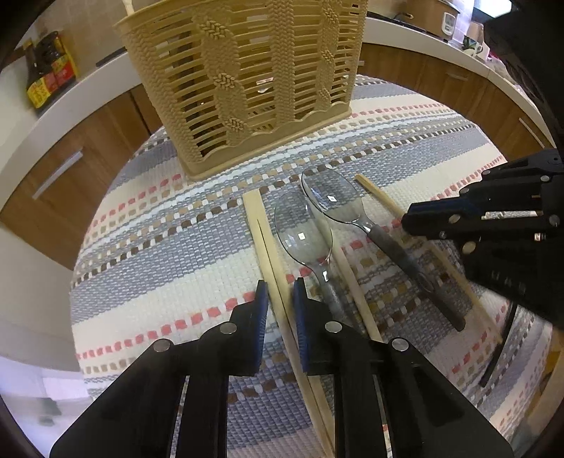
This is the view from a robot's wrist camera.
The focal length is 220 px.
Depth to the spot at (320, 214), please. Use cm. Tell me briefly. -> The depth is 15.2 cm.
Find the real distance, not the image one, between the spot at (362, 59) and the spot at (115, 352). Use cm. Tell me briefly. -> About 51.0 cm.
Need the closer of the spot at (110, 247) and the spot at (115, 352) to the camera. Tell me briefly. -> The closer one is the spot at (115, 352).
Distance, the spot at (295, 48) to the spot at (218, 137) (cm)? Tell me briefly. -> Estimated: 9.0 cm.
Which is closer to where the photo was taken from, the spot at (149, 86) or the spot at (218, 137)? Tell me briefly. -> The spot at (149, 86).
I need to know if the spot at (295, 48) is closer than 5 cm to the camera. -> no
